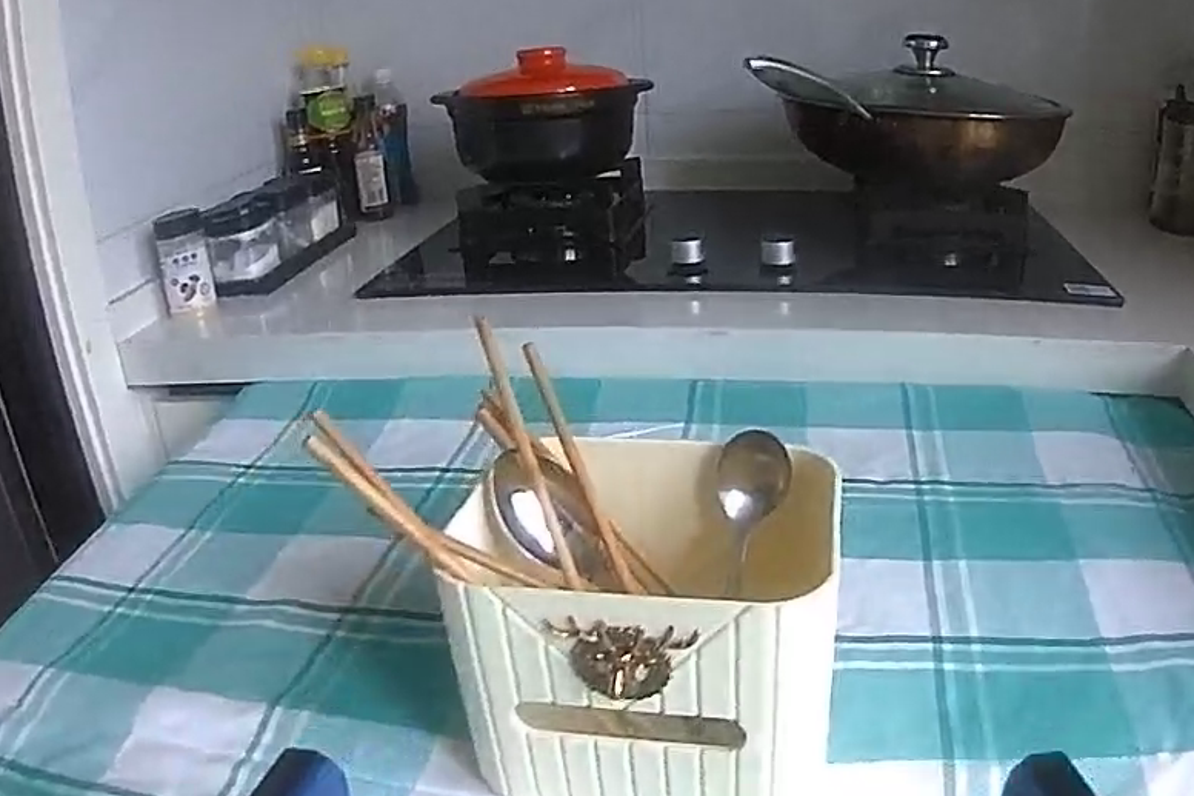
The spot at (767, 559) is 75 mm above the tabletop.
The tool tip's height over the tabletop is 236 mm.
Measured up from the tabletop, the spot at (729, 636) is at 109 mm.
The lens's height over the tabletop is 333 mm.
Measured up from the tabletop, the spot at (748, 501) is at 100 mm.
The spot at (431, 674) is 0 mm above the tabletop.
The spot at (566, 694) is 73 mm above the tabletop.
